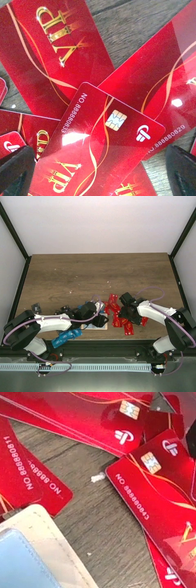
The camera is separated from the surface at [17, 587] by 12.9 centimeters.
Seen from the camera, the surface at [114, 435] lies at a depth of 17.6 centimeters.
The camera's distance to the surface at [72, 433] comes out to 16.8 centimeters.
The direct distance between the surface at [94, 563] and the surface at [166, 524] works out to 4.4 centimeters.
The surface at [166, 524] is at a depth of 17.1 centimeters.
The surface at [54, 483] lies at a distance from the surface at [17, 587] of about 5.1 centimeters.
